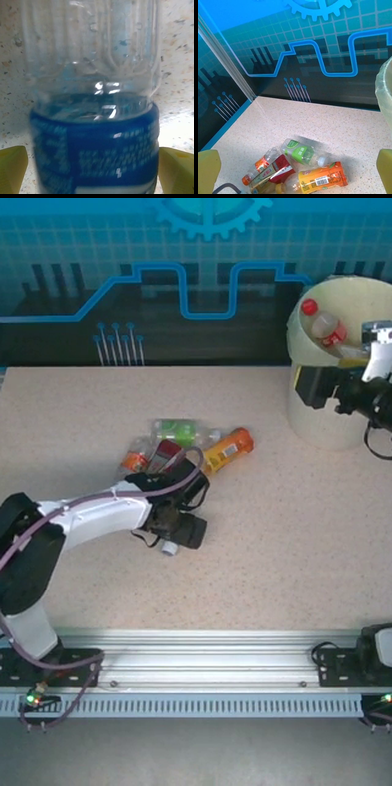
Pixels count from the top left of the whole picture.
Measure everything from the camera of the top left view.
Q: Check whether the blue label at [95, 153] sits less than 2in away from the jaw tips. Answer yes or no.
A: yes
